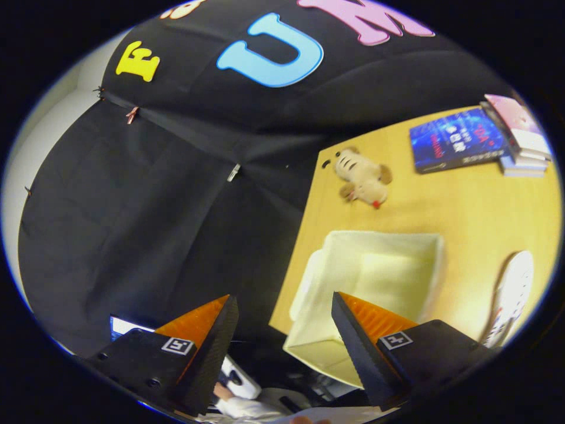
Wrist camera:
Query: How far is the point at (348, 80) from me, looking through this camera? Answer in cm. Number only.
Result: 47.0
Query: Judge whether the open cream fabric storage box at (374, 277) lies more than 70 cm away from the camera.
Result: Nope
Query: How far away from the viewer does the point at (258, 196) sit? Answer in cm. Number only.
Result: 106.4
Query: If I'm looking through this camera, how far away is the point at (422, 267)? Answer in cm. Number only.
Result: 30.0
